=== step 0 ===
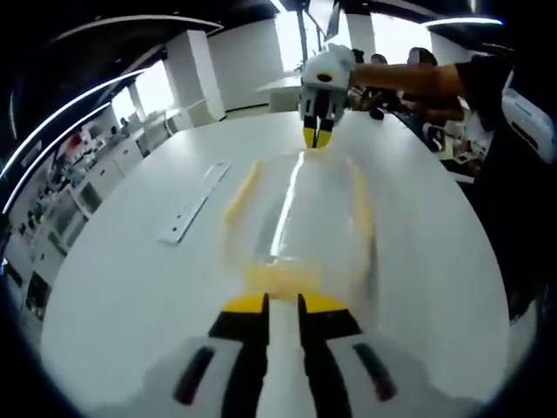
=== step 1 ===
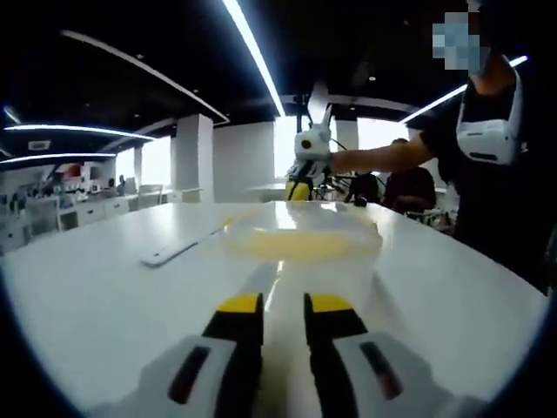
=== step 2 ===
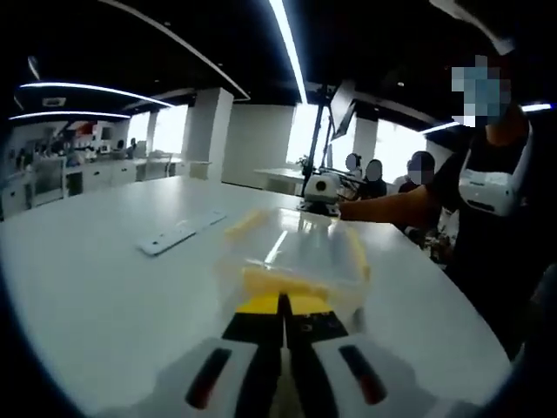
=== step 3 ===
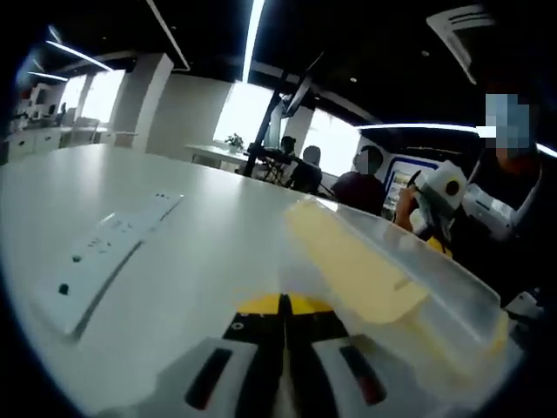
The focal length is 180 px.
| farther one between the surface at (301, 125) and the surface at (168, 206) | The surface at (301, 125). |
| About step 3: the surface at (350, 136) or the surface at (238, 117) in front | The surface at (238, 117). |
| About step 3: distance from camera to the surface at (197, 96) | 388.2cm. |
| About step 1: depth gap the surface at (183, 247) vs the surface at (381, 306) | 15.8cm. |
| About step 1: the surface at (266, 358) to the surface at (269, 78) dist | 333.2cm. |
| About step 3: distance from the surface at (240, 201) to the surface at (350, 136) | 585.5cm. |
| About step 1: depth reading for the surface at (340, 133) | 481.3cm. |
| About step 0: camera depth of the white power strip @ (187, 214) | 32.9cm. |
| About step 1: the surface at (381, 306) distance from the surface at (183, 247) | 32.5cm. |
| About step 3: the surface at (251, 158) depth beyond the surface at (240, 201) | 57.5cm. |
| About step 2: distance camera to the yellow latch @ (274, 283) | 12.4cm. |
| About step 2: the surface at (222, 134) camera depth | 439.6cm. |
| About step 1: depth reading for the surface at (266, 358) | 9.8cm. |
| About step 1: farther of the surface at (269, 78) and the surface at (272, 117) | The surface at (272, 117). |
